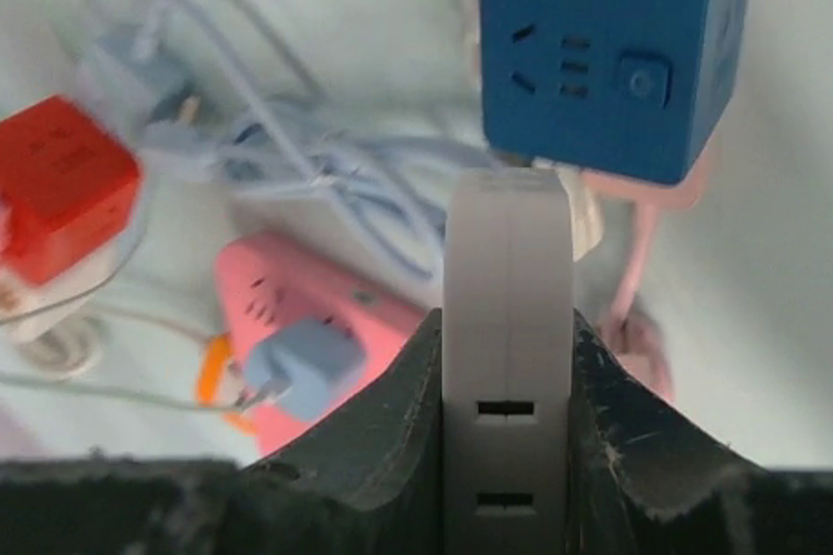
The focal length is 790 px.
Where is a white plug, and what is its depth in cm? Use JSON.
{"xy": [508, 344], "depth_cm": 10.2}
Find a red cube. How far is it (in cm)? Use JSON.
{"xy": [46, 186], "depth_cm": 36.0}
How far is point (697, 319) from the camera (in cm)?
33.7
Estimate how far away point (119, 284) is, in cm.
51.9
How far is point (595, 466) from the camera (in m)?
0.084
